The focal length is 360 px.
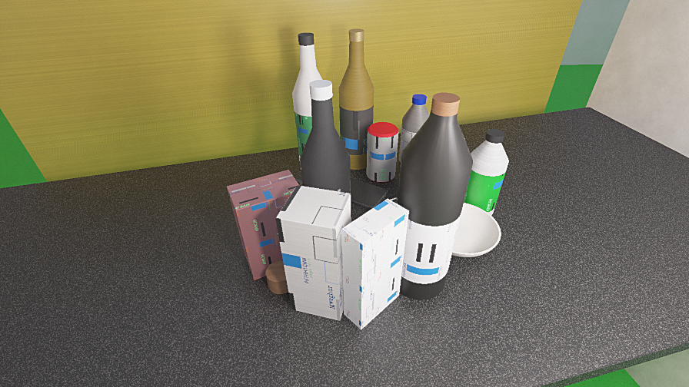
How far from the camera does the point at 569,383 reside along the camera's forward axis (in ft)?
1.551

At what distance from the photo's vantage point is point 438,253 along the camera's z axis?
1.617ft

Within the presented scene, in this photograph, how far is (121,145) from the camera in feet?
3.320

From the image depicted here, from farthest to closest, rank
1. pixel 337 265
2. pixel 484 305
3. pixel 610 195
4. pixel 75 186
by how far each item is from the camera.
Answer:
pixel 75 186
pixel 610 195
pixel 484 305
pixel 337 265

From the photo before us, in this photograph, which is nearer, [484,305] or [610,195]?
[484,305]

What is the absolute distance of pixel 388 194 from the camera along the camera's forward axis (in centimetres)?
77.0

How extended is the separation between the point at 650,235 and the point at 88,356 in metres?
0.944

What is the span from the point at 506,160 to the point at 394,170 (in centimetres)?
23.9

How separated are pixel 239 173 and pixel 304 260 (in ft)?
1.468

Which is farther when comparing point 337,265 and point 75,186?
point 75,186

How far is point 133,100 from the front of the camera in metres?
0.950

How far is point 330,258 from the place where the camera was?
0.449m

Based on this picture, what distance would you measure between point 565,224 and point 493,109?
677 mm

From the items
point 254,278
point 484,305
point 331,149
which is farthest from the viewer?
point 254,278

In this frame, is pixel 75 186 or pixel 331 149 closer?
pixel 331 149

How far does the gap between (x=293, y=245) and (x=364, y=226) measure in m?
0.096

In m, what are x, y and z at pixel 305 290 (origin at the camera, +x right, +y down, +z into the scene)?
(-0.055, 0.138, 0.505)

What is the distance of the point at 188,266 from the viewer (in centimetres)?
61.8

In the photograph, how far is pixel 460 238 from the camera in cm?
65.5

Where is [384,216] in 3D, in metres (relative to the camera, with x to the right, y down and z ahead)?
(0.050, 0.028, 0.448)

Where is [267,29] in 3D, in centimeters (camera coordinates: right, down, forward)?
(-20.1, -42.7, 92.8)

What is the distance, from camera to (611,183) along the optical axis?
78.9 cm

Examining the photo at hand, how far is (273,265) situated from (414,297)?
9.02 inches
